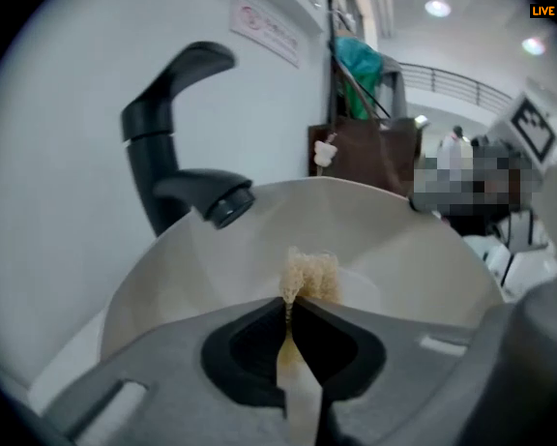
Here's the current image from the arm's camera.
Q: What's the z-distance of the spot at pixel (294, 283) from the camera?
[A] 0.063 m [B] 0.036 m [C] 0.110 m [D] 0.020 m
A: [C] 0.110 m
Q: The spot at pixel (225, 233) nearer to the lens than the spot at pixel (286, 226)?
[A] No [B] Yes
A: [B] Yes
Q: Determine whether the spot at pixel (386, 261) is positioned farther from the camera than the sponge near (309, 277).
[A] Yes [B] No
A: [A] Yes
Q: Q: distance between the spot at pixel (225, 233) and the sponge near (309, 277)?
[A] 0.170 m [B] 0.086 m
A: [B] 0.086 m
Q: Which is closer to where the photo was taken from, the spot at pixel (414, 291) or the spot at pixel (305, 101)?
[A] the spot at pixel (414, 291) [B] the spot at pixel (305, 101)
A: [A] the spot at pixel (414, 291)
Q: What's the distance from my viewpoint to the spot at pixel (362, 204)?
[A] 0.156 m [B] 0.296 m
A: [A] 0.156 m
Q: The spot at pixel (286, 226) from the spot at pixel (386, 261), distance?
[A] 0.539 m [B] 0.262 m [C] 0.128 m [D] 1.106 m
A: [C] 0.128 m
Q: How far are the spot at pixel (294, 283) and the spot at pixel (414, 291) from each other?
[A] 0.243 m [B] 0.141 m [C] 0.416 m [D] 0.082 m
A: [B] 0.141 m
